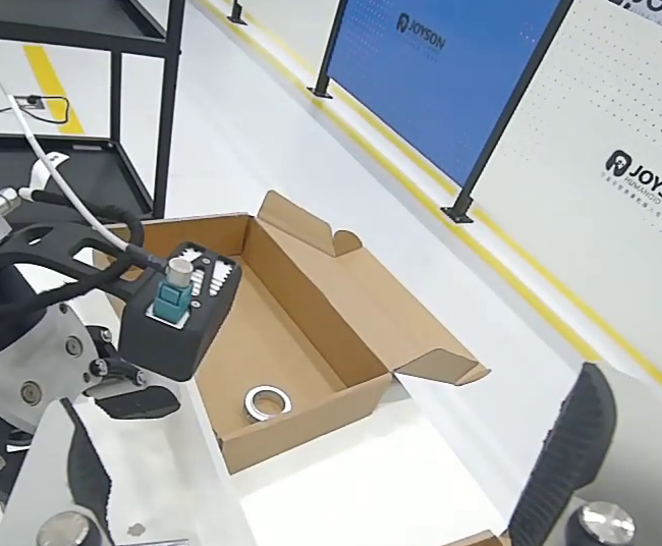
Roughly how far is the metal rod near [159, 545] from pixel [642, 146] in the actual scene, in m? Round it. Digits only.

1.9

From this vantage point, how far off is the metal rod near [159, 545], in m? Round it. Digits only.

0.4

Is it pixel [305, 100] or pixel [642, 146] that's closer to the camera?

pixel [642, 146]

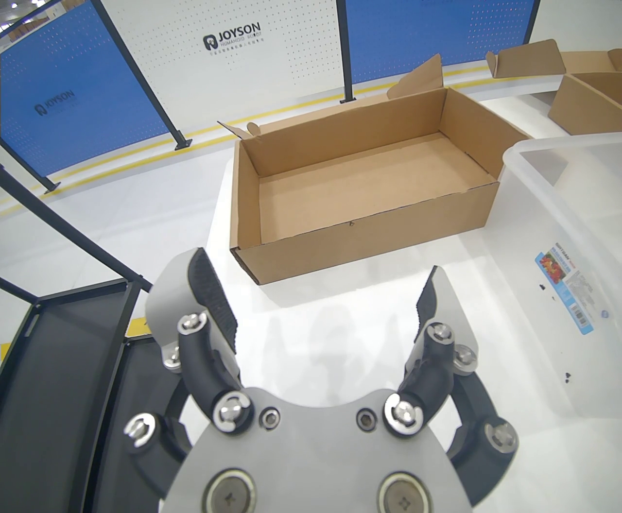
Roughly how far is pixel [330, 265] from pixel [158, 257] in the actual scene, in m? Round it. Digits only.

1.1

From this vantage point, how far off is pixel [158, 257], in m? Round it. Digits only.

1.1

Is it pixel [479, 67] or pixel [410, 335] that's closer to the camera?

pixel [410, 335]

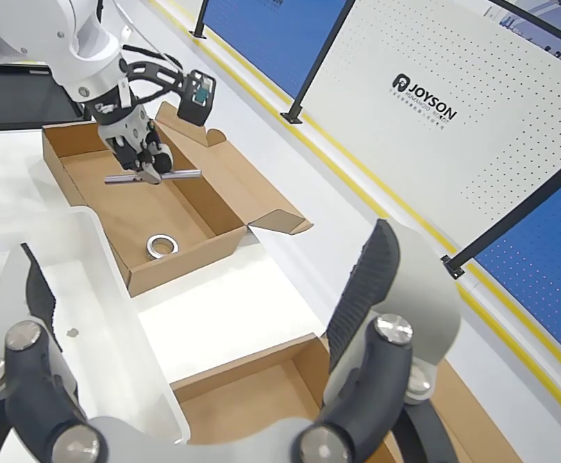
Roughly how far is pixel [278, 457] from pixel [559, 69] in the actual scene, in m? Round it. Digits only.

1.9

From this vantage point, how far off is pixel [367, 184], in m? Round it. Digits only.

2.0

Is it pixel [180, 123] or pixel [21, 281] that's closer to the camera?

pixel [21, 281]

